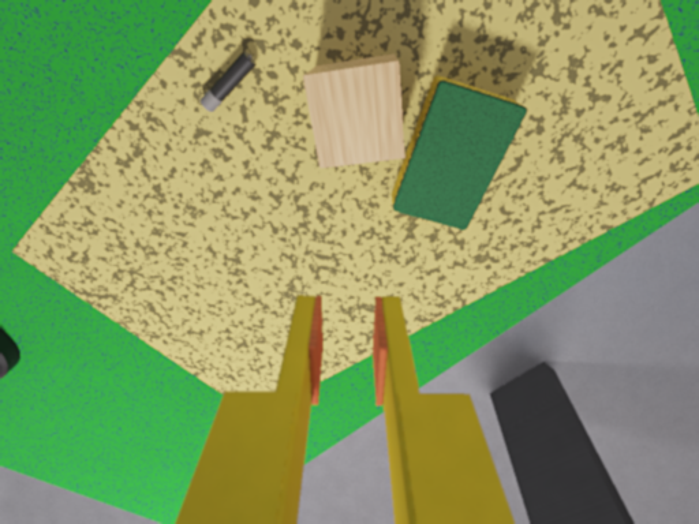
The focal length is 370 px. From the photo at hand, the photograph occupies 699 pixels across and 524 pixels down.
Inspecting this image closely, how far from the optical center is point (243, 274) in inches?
12.85

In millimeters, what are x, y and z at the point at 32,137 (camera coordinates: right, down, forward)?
(-232, -91, 269)

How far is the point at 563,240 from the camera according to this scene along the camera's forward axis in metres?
0.291

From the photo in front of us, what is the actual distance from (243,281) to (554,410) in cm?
153.1

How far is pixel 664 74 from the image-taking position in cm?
22.6

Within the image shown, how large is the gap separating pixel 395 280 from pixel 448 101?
153 millimetres

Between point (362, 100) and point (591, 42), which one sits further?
point (591, 42)

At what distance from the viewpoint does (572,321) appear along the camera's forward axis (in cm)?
147.3

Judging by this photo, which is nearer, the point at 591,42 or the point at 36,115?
the point at 591,42

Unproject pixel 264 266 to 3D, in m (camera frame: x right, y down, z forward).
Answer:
(-0.074, 0.004, 0.320)

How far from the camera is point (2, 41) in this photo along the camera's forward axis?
236 millimetres

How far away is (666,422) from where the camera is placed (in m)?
1.780

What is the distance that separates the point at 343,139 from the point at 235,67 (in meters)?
0.086

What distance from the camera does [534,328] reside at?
1.503 m

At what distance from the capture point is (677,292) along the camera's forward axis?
4.498 ft

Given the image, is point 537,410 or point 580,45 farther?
point 537,410

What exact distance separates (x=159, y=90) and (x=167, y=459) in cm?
48.0

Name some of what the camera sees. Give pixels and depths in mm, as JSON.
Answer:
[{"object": "battery", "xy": [228, 81], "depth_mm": 231}, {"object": "block", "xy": [357, 111], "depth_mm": 200}, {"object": "sponge", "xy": [455, 152], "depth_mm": 231}]
